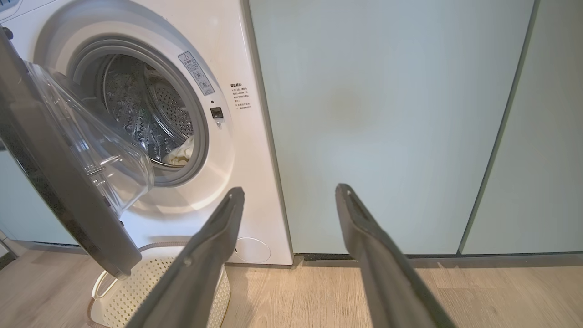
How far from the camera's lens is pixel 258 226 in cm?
56.5

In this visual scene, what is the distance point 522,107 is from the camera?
13.77 inches

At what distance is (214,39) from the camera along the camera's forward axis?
0.354 meters

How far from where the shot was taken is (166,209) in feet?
1.948

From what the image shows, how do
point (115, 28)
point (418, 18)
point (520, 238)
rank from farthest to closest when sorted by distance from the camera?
point (520, 238) → point (115, 28) → point (418, 18)

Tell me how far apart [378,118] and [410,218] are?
0.844 feet

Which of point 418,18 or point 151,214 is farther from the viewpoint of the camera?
point 151,214

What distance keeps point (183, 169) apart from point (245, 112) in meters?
0.230

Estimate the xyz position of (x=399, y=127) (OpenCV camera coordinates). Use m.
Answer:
(0.197, -0.066, 0.393)

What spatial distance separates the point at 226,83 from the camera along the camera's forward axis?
388 mm

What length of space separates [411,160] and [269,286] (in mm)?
492

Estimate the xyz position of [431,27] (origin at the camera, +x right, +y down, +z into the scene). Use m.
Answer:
(0.208, -0.200, 0.312)

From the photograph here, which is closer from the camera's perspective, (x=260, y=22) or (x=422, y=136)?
(x=260, y=22)

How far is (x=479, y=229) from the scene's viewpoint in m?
0.487

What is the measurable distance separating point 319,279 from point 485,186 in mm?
455

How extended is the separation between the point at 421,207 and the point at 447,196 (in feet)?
0.183

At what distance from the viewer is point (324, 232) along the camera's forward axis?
54.7cm

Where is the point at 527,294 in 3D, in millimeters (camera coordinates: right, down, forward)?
(583, 316, 498)

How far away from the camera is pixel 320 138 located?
42.0 centimetres

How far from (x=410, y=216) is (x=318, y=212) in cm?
20.5

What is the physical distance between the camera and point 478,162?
16.10 inches

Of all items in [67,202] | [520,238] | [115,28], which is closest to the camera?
[67,202]

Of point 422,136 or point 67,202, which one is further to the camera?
point 422,136
